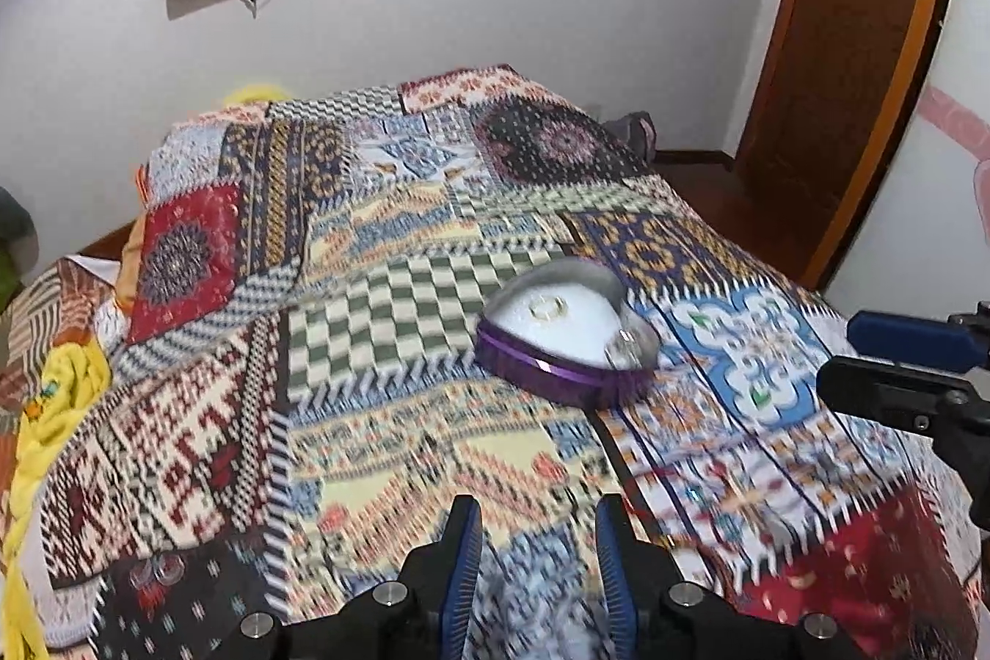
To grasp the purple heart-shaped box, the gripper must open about 0.097 m.
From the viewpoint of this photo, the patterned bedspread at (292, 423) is 0.223 m away.
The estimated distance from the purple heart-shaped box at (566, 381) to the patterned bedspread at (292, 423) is 0.153 m.
